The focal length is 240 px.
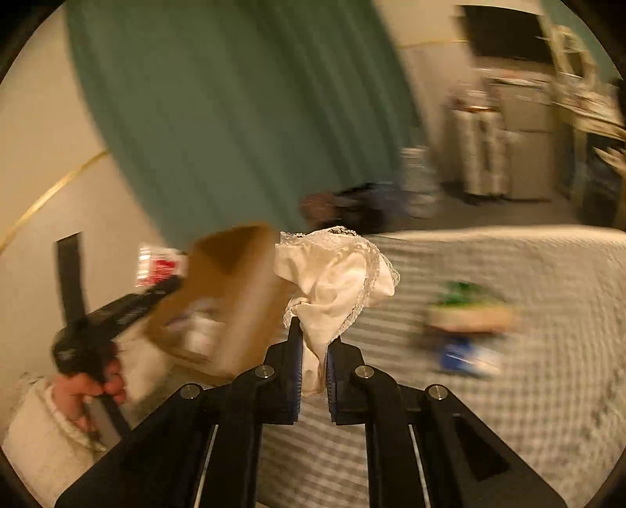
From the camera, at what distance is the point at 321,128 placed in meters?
1.872

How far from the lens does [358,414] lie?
0.220ft

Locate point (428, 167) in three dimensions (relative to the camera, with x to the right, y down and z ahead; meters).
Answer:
(0.725, -0.584, 1.320)

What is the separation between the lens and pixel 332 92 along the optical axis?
1.632 m

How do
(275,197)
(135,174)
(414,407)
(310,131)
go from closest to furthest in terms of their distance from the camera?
(414,407), (135,174), (275,197), (310,131)

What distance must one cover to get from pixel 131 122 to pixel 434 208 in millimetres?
1789

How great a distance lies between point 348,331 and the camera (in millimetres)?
370

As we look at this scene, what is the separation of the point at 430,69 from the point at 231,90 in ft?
4.556

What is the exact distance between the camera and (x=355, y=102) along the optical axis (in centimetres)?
162.8

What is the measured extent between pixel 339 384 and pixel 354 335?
296mm

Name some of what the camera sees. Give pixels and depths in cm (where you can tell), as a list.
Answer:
- crumpled white lace-edged cloth (336, 274)
- box (235, 297): 32.7 cm
- checked tabletop (509, 410)

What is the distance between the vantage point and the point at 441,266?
37.2 centimetres

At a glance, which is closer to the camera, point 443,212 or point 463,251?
point 463,251

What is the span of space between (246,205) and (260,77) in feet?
3.392

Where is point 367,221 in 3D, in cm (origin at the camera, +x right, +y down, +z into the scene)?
(38.8, -27.5, 168.9)

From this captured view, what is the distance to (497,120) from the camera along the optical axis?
0.936 m

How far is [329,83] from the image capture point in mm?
1582

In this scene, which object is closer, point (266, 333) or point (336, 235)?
point (336, 235)
